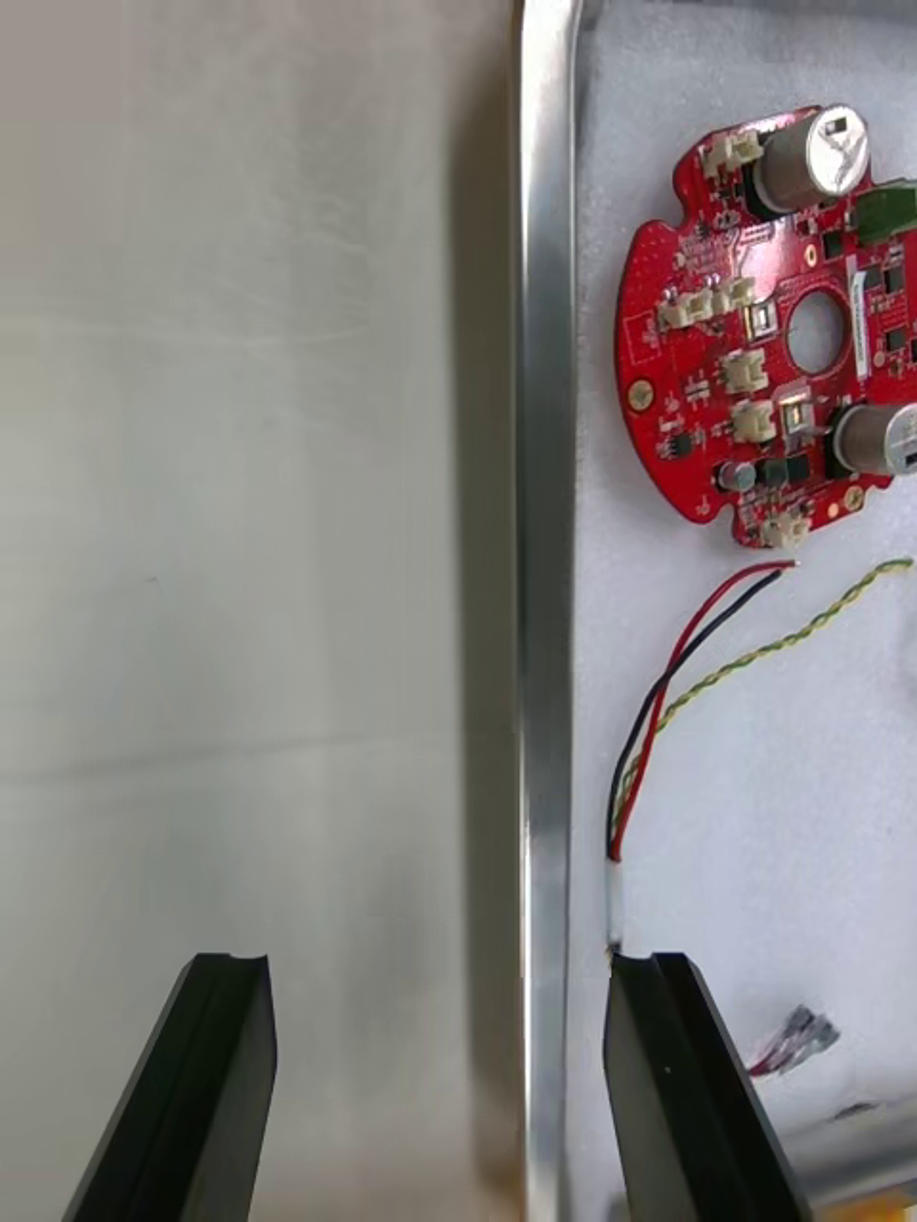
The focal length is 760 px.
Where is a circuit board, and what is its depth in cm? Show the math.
Location: (776, 363)
Opposite edges: (765, 119), (765, 547)
Span in pixels = 547 - 119 = 428 px
Physical span: about 9.6 cm
Depth = focal length * physical span / span in pixels = 760 * 9.6 / 428 = 17.0 cm
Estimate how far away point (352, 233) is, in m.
0.155
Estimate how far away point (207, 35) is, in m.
0.140
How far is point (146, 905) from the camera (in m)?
0.182
